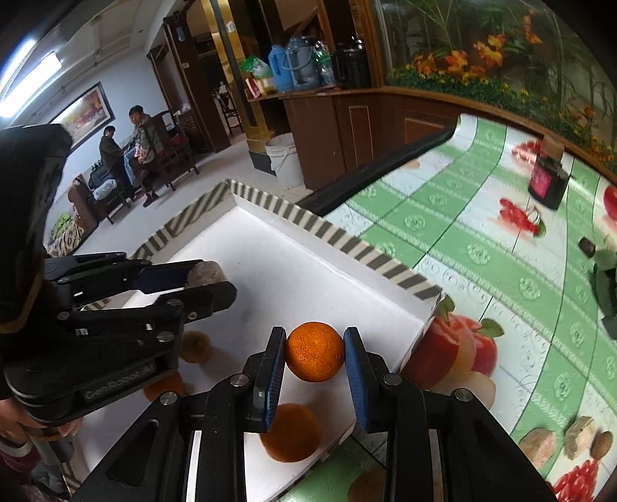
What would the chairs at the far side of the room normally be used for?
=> Sitting on
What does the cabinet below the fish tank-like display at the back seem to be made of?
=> Brown wood
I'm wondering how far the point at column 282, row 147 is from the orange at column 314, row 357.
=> 173.4 centimeters
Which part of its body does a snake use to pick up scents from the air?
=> A snake uses its tongue to collect scents from the air.
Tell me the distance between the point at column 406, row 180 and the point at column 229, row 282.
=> 23.4 centimeters
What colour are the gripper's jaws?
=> The gripper's jaws are black.
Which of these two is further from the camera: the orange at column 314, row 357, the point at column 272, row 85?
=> The point at column 272, row 85
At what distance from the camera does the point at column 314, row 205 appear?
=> 24.3 centimeters
